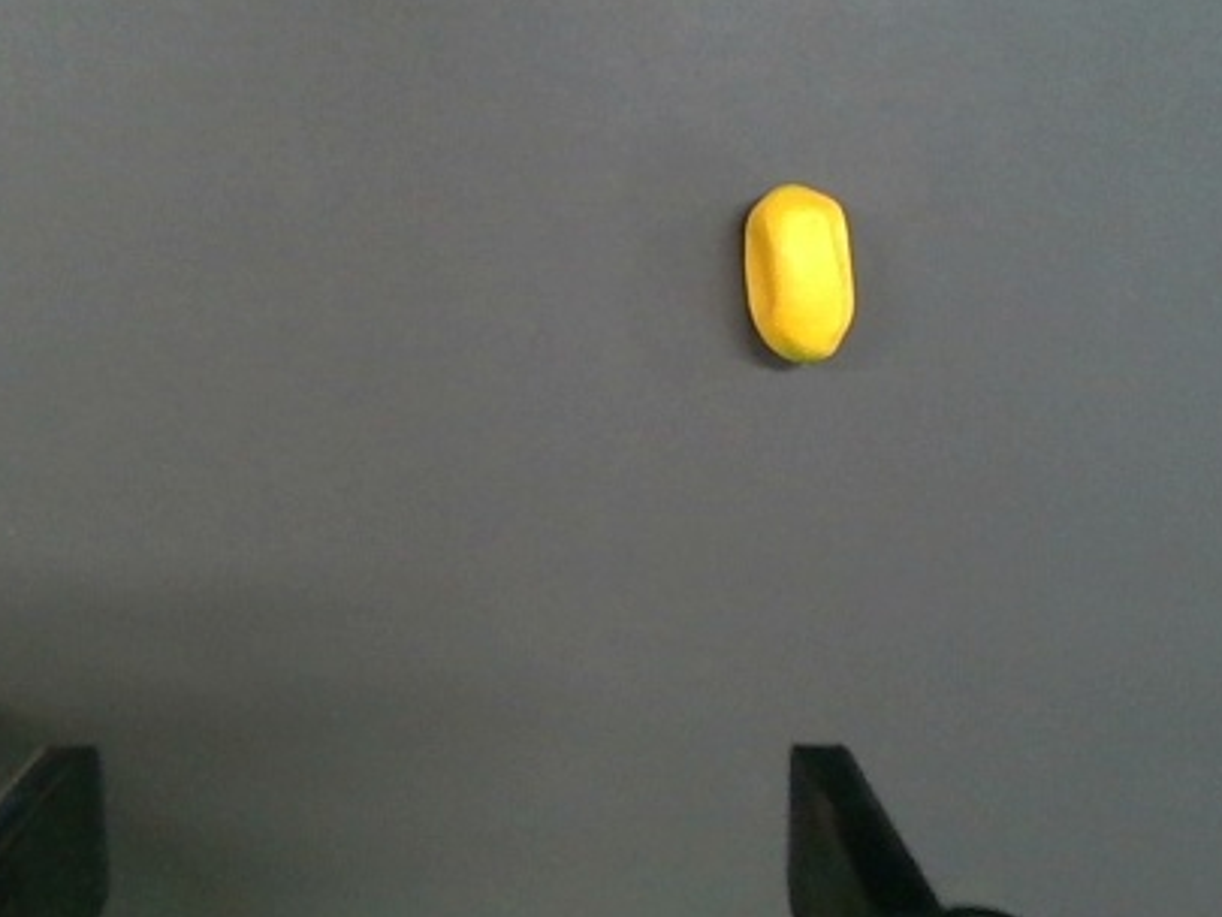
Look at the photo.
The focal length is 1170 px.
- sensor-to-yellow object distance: 52.1 centimetres
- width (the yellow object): 4.4 centimetres
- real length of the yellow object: 8.0 centimetres
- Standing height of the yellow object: 4.5 centimetres
